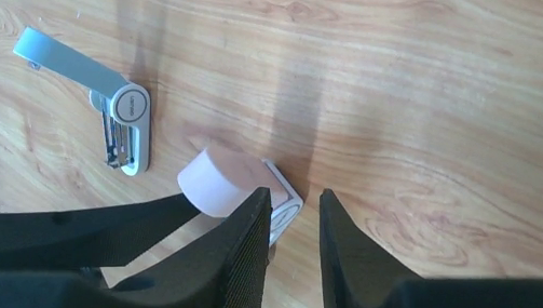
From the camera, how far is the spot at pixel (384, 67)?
18.2 cm.
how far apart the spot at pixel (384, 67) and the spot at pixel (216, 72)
10.3 cm.
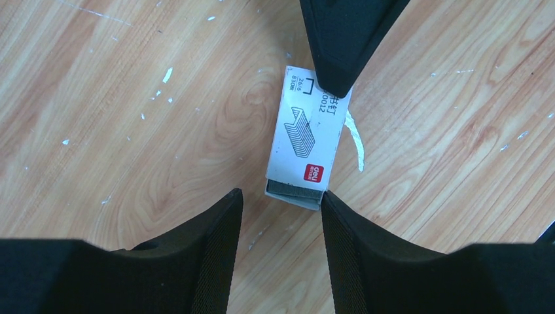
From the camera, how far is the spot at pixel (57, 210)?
16.2 cm.
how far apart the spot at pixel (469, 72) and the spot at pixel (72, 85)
21.4 cm.
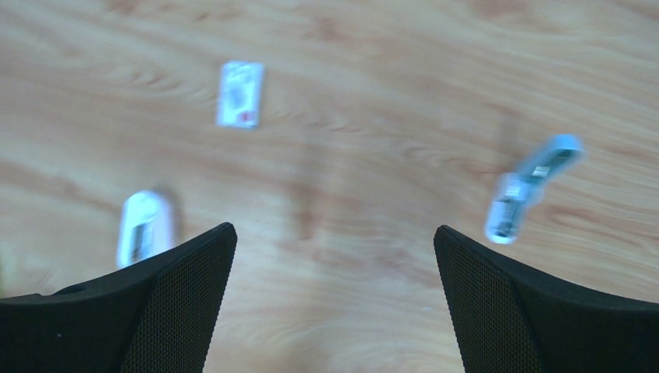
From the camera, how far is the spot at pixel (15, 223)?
28.9 cm.
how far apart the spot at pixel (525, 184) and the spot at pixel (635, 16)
22.0 cm.
